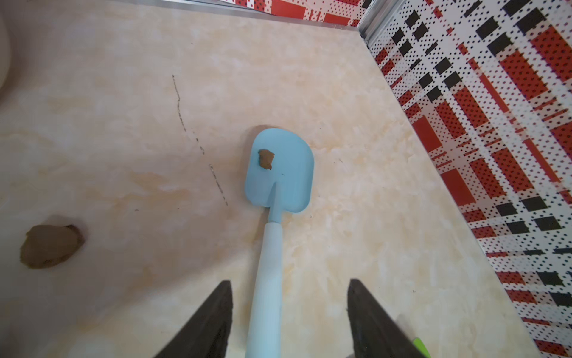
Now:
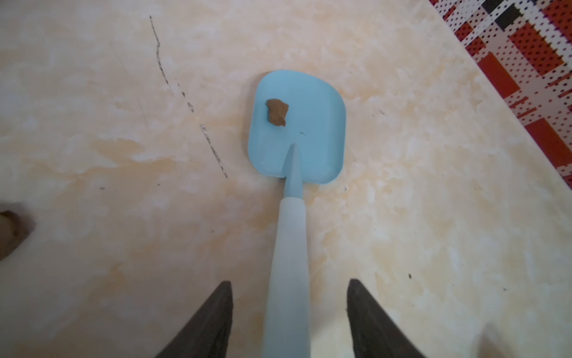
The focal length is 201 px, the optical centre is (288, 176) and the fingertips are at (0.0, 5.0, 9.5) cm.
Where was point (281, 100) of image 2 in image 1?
[269, 150]
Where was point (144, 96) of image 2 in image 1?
[167, 140]
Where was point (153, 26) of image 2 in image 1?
[175, 84]
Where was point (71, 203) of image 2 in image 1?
[115, 220]
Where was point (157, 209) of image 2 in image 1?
[176, 227]
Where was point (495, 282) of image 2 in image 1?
[408, 286]
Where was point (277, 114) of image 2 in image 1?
[266, 160]
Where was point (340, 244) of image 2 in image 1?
[304, 257]
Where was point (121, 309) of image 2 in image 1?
[151, 298]
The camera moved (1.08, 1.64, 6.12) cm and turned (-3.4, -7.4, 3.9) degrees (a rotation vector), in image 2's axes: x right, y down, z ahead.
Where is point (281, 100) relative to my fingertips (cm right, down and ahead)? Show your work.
Match in image 1: (269, 150)
Lens distortion: small, but non-square pixels can throw off triangulation
Depth ≈ 16.1 cm
Right of the camera ≈ -0.6 cm
Down from the camera ≈ -5.7 cm
From the fingertips = (right, down, depth) - fingertips = (-0.6, -5.7, 16.1) - (0.0, 5.0, 9.5) = (-0.6, -10.7, 6.6) cm
If I closed now, would that point be between the fingertips? no
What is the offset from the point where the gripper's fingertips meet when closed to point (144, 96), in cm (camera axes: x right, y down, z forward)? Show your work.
Match in image 1: (167, 140)
Lens distortion: small
Without the rotation = (167, 140) rotated by (3.4, 7.4, -3.9) degrees = (197, 137)
Shift in x = 197 - 144 = 53 px
Pixels from centre = 197 - 288 = -91 px
Depth = (focal length × move right - pixels from centre × move ahead) / shift = (201 × 1.08 - (-91) × 6.12) / 53 = (217.08 - (-556.92)) / 53 = 774 / 53 = 14.6 cm
Right of the camera ≈ -10.5 cm
Down from the camera ≈ -5.5 cm
From the fingertips = (right, down, depth) - fingertips = (-10.5, -5.5, 14.6) - (0.0, 5.0, 9.5) = (-10.5, -10.5, 5.1) cm
If I closed now, would that point be between the fingertips? no
